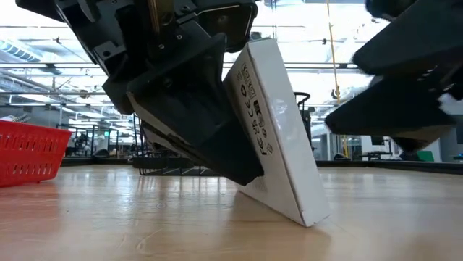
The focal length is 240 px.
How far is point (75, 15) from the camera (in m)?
0.07
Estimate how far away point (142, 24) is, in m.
0.11
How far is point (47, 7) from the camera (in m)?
0.18
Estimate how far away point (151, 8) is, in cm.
9.7
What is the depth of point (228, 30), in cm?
17.3
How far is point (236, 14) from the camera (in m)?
0.16
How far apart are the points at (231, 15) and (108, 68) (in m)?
0.09
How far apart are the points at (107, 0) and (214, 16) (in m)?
0.08
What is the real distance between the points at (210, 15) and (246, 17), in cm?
2.8
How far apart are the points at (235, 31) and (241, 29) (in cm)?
0.5
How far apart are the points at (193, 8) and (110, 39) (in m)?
0.05
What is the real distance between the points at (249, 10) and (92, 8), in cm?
11.3
